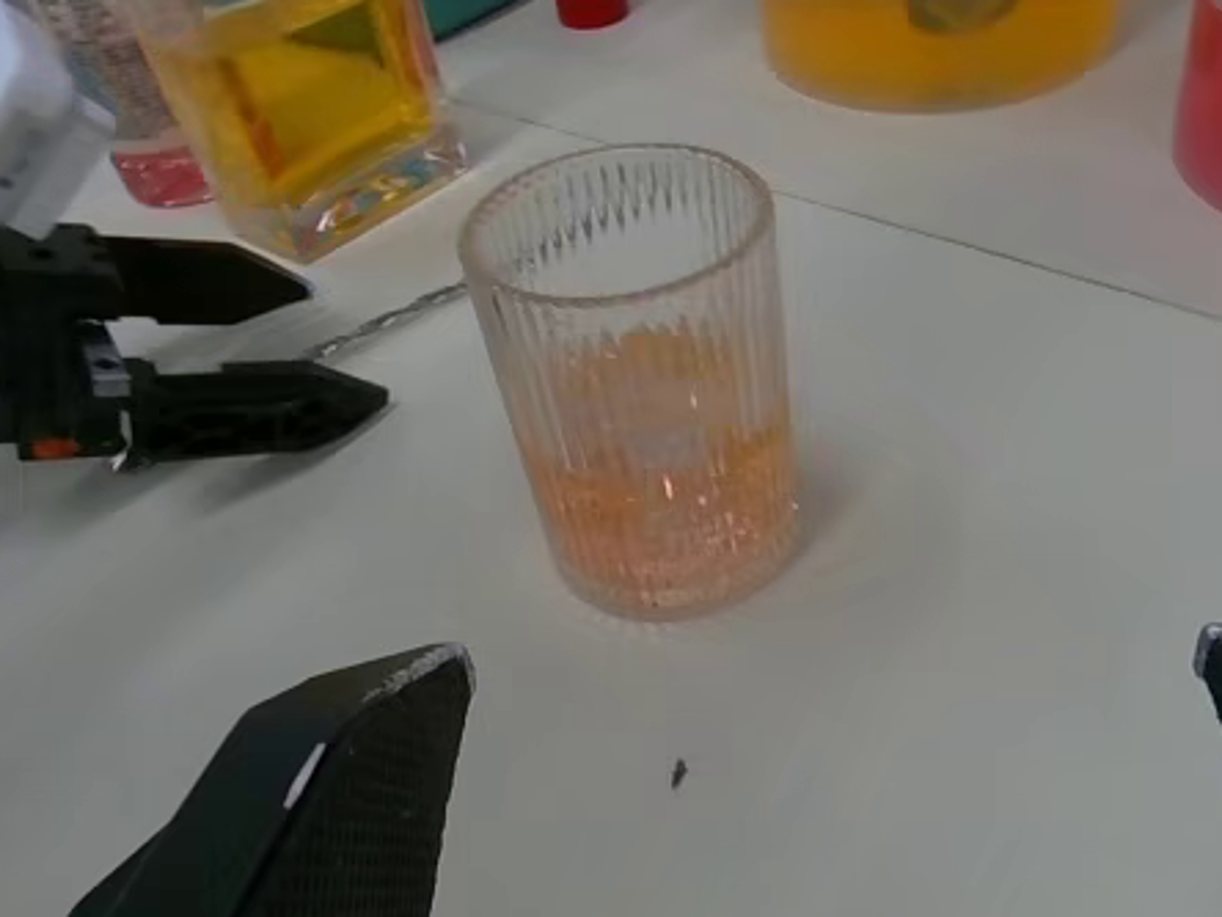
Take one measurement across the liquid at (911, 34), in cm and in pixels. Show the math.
Actual size ≈ 15.1 cm
Endpoints: (766, 40), (1112, 27)
Size in the image = √((1112 - 766)² + (40 - 27)²) = 346 px
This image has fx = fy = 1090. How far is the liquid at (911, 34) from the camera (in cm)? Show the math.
Depth = focal length × actual size / size in the image = 1090 × 15.1 / 346 = 47.6 cm
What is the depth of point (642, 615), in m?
0.274
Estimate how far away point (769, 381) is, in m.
0.244
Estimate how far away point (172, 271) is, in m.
0.360
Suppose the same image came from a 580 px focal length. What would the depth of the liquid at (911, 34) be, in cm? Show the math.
Depth = focal length × actual size / size in the image = 580 × 15.1 / 346 = 25.3 cm
